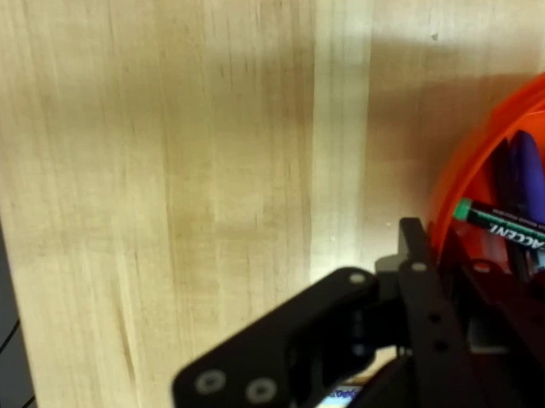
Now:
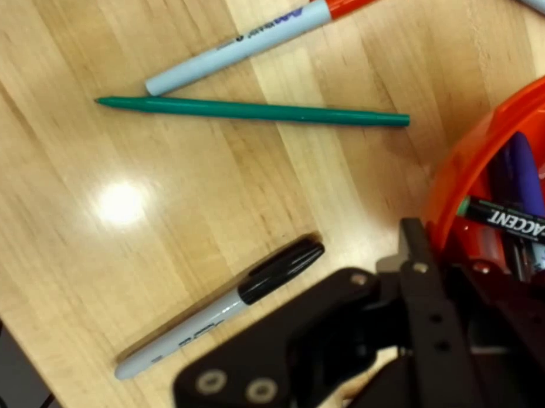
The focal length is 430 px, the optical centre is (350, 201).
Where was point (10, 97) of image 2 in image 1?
[131, 353]
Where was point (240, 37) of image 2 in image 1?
hidden
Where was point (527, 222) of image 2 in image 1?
moved
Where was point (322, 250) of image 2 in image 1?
out of view
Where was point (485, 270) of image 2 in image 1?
on the gripper
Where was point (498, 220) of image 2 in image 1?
moved
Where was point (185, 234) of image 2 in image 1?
out of view
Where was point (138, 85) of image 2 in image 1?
hidden
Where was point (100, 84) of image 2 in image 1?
hidden
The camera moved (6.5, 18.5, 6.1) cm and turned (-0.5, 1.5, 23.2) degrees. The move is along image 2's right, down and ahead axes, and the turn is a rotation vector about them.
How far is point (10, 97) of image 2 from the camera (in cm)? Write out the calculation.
Same point in image 1: (131, 353)
Lens distortion: small
Corrected for the turn = (131, 353) rotated by (0.5, -1.5, -23.2) degrees = (196, 427)
Shift in y = 427 − 97 = 330 px
Pixels from centre = 427 − 201 = 226 px
Depth = (focal length × move down − pixels from centre × move ahead) ÷ shift = (430 × 18.5 − 226 × 6.1) ÷ 330 = (7955 − 1378.6) ÷ 330 = 6576.4 ÷ 330 = 19.9 cm
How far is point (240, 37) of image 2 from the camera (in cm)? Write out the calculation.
Same point in image 1: hidden, so can't triangulate
Depth by eye ≈ 19.6 cm
